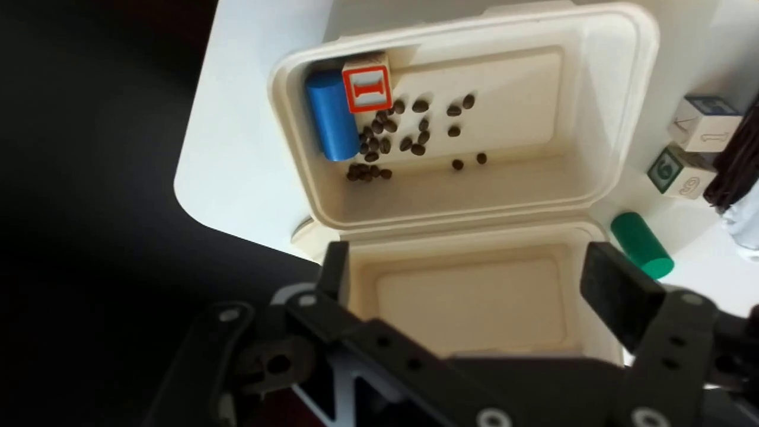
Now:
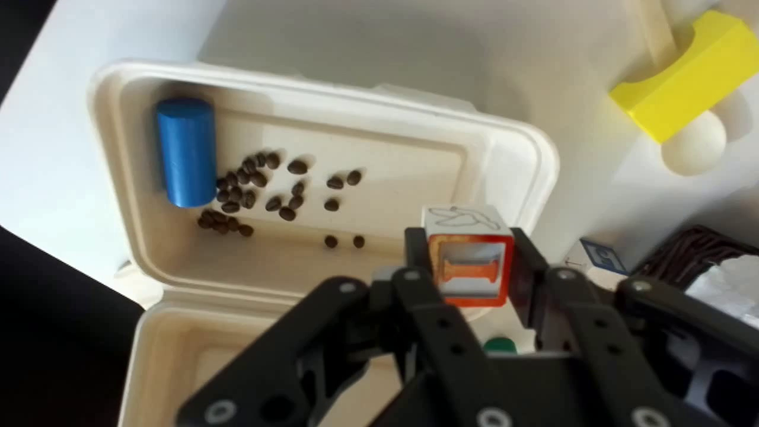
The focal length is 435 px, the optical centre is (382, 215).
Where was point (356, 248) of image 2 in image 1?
[480, 164]
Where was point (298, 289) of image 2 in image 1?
[442, 209]
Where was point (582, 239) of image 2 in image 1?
[687, 96]
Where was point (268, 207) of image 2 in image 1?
[402, 148]
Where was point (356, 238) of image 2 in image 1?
[478, 156]
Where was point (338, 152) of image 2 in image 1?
[452, 83]
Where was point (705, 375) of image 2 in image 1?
on the gripper
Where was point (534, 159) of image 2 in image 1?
[633, 32]
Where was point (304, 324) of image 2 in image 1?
on the gripper
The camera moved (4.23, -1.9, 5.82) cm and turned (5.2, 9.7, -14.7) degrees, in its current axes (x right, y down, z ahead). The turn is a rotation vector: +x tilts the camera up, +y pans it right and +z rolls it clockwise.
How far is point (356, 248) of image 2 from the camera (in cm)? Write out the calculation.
Same point in image 1: (480, 164)
Lens distortion: small
Without the rotation = (480, 164) rotated by (-5.2, -9.7, 14.7) degrees = (410, 221)
Parallax in x = 410 − 356 = 54 px
Pixels from centre = 410 − 382 = 28 px
Depth = (focal length × move right − pixels from centre × move ahead) ÷ parallax = (435 × 4.23 − 28 × 5.82) ÷ 54 = (1840.05 − 162.96) ÷ 54 = 1677.09 ÷ 54 = 31.1 cm
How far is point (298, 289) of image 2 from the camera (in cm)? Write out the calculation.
Same point in image 1: (442, 209)
Lens distortion: small
Without the rotation = (442, 209) rotated by (-5.2, -9.7, 14.7) degrees = (363, 254)
Parallax in x = 363 − 298 = 65 px
Pixels from centre = 363 − 382 = -19 px
Depth = (focal length × move right − pixels from centre × move ahead) ÷ parallax = (435 × 4.23 − (-19) × 5.82) ÷ 65 = (1840.05 − (-110.58)) ÷ 65 = 1950.63 ÷ 65 = 30.0 cm
